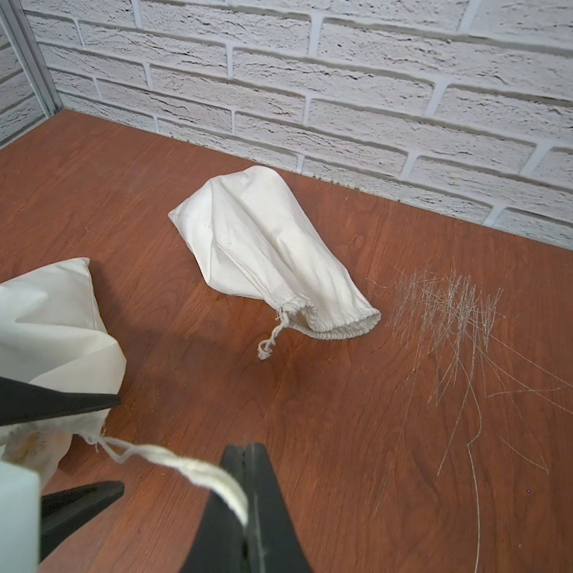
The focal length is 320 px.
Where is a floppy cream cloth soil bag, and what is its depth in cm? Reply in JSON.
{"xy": [245, 228], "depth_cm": 36.8}
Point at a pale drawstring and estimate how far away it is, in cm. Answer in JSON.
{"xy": [206, 476], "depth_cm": 8.3}
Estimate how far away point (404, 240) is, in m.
0.475
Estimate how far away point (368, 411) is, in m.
0.331
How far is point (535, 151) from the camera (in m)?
0.416
